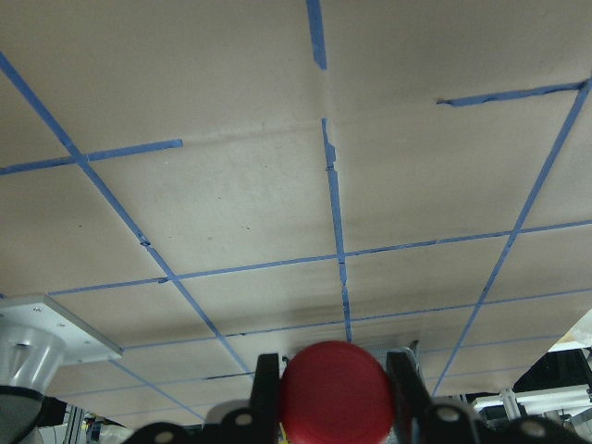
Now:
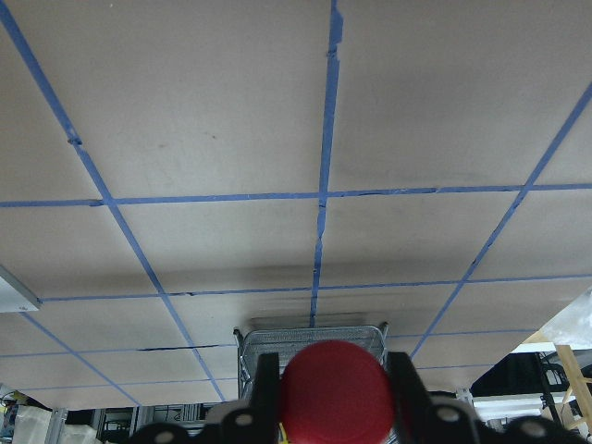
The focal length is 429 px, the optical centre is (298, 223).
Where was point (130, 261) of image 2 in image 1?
[192, 315]
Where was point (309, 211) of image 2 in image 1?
[331, 267]
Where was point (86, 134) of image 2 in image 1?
[153, 237]
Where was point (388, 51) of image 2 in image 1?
[373, 161]
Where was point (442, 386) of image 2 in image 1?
[485, 388]
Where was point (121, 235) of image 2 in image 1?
[183, 298]
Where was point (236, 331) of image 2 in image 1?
[284, 358]
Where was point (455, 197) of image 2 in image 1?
[454, 245]
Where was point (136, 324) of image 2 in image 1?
[199, 359]
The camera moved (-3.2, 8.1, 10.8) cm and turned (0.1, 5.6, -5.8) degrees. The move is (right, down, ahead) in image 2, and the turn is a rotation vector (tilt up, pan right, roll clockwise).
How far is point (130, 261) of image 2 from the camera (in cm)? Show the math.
Match in image 1: (192, 315)
Lens distortion: small
Corrected for the turn = (192, 315) rotated by (-0.1, -5.6, 5.8) degrees = (137, 305)
Shift in y = 305 - 261 = 44 px
Pixels from centre = 305 - 223 = 82 px
Depth = (focal length * move down - pixels from centre * move ahead) / shift = (429 * 8.1 - 82 * 10.8) / 44 = (3474.9 - 885.6) / 44 = 2589.3 / 44 = 58.8 cm
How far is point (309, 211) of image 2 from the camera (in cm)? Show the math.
Match in image 1: (331, 267)
Lens distortion: small
Corrected for the turn = (331, 267) rotated by (-0.1, -5.6, 5.8) degrees = (284, 269)
Shift in y = 269 - 211 = 58 px
Pixels from centre = 269 - 223 = 46 px
Depth = (focal length * move down - pixels from centre * move ahead) / shift = (429 * 8.1 - 46 * 10.8) / 58 = (3474.9 - 496.8) / 58 = 2978.1 / 58 = 51.3 cm
